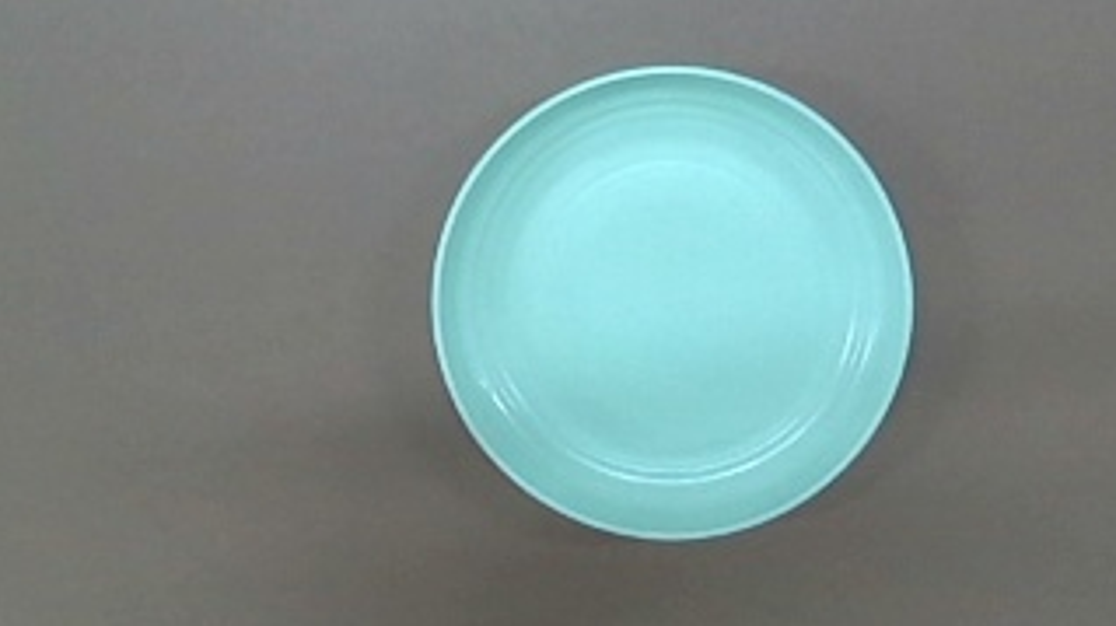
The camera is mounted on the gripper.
Tell me if the plate located at <669, 278> would slide into a 0.38 m opening without touching the sides. (Y/N)
Y
What's the distance to the plate located at <669, 278> from the camera position? Use m.
around 0.576 m
